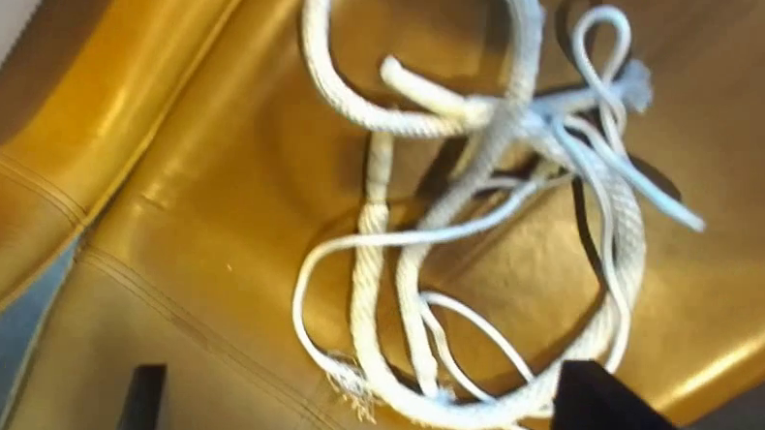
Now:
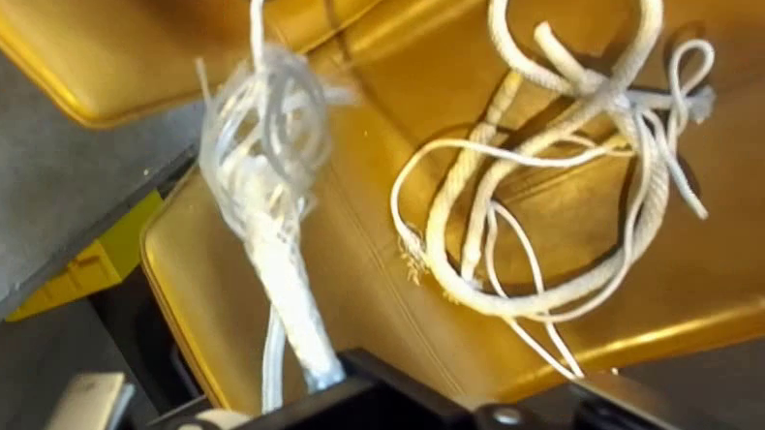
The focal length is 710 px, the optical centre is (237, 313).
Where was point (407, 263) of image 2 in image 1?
[351, 405]
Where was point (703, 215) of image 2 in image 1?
[694, 222]
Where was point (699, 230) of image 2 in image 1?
[698, 241]
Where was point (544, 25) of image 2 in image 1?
[390, 61]
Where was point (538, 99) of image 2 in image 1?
[423, 152]
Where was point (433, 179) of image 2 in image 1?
[338, 290]
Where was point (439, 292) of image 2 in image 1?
[405, 423]
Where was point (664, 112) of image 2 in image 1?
[592, 112]
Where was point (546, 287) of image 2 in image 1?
[535, 372]
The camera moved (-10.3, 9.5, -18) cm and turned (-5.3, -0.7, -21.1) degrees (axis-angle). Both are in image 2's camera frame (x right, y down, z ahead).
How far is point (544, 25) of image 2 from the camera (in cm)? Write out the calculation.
Match in image 1: (390, 61)
Lens distortion: small
Without the rotation = (390, 61) rotated by (5.3, 0.7, 21.1) degrees = (500, 62)
Disparity in x = 500 - 544 = -44 px
Pixels from centre = 500 - 237 = 263 px
Depth = (focal length * move right - pixels from centre * move ahead) / disparity = (710 * (-10.3) - 263 * (-18)) / (-44) = (-7313 - (-4734)) / (-44) = -2579 / (-44) = 58.6 cm
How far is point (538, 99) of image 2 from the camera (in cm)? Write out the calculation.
Match in image 1: (423, 152)
Lens distortion: small
Without the rotation = (423, 152) rotated by (5.3, 0.7, 21.1) degrees = (495, 164)
Disparity in y = 164 - 99 = 65 px
Pixels from centre = 164 - 313 = -149 px
Depth = (focal length * move down - pixels from centre * move ahead) / disparity = (710 * 9.5 - (-149) * (-18)) / 65 = (6745 - 2682) / 65 = 4063 / 65 = 62.5 cm
